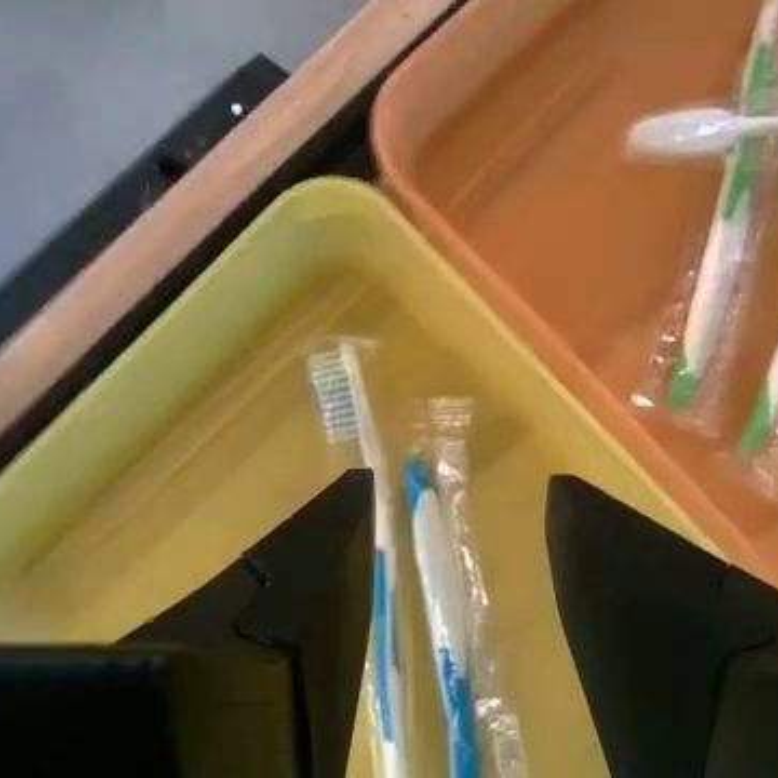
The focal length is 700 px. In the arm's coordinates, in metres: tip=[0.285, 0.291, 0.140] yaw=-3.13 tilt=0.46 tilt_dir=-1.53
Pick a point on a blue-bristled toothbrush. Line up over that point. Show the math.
Blue-bristled toothbrush: at (435, 554)
Spot straight below the gripper: (440, 495)
Offset right in the image ≈ -0.002 m
Offset up in the image ≈ -0.018 m
Image right, in the arm's axes = (cos(yaw), sin(yaw)) = (cos(-3.13), sin(-3.13)) = (-1.000, -0.012)
Image up, in the arm's axes = (-sin(yaw), cos(yaw)) = (0.012, -1.000)
Move = offset right × image right + offset up × image up = -0.002 × (-1.000, -0.012) + (-0.018) × (0.012, -1.000) = (0.002, 0.018) m
New position = tip + move = (0.285, 0.291) + (0.002, 0.018) = (0.287, 0.309) m
Length of the move = √(0.002² + 0.018²) = 0.018 m
Lined up already (within 0.02 m)? 0.018 < 0.02, so yes
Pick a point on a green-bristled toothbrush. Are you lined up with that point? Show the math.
Green-bristled toothbrush: at (725, 251)
Spot straight below the gripper: (440, 495)
Offset right in the image ≈ 0.089 m
Offset up in the image ≈ 0.074 m
Image right, in the arm's axes = (cos(yaw), sin(yaw)) = (cos(-3.13), sin(-3.13)) = (-1.000, -0.012)
Image up, in the arm's axes = (-sin(yaw), cos(yaw)) = (0.012, -1.000)
Move = offset right × image right + offset up × image up = 0.089 × (-1.000, -0.012) + 0.074 × (0.012, -1.000) = (-0.088, -0.075) m
New position = tip + move = (0.285, 0.291) + (-0.088, -0.075) = (0.197, 0.216) m
Length of the move = √((-0.088)² + (-0.075)²) = 0.116 m
Lined up (within 0.02 m)? 0.116 ≥ 0.02, so no
